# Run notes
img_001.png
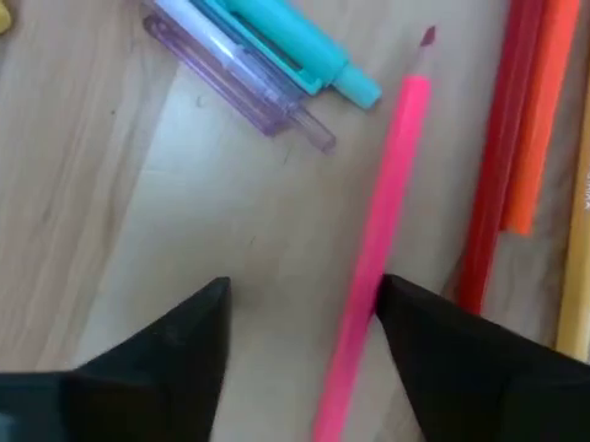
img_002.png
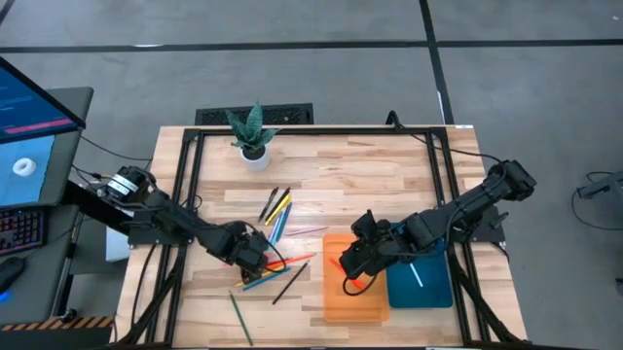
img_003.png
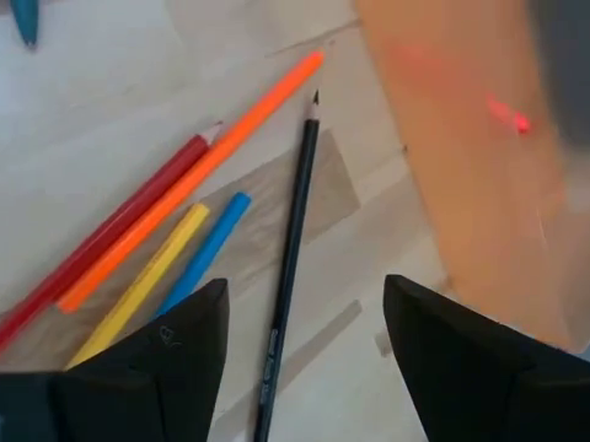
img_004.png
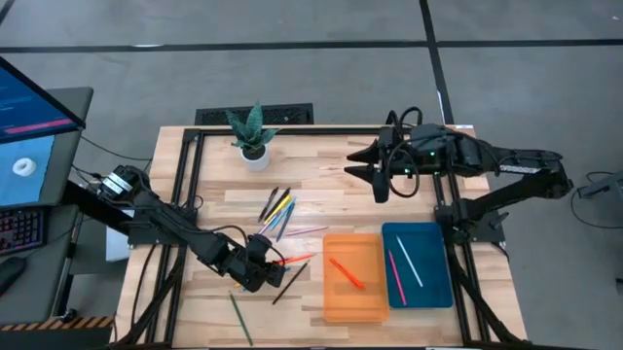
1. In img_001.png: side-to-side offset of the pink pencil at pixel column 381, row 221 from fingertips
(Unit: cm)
right 1.7
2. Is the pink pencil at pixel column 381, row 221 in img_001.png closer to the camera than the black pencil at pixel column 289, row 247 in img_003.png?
yes
